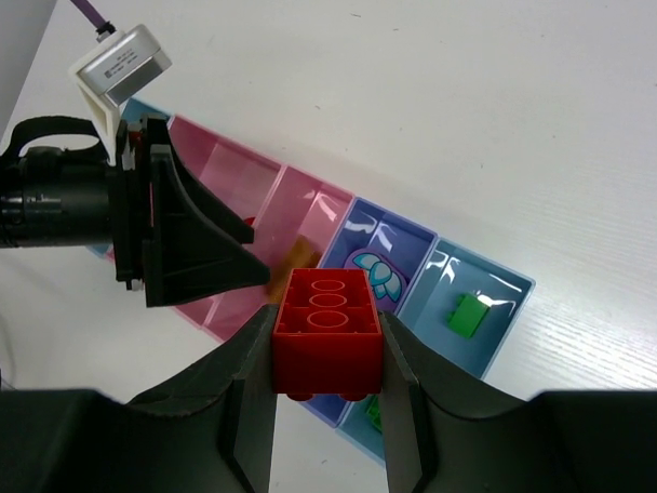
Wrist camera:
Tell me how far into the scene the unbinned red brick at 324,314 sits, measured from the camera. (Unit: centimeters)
~13.4 cm

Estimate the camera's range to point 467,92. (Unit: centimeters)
~39.9 cm

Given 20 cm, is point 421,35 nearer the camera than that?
No

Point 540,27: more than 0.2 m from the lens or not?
Yes

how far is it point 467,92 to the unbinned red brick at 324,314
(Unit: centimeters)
~33.9 cm

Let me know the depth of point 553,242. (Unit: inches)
~13.7 in

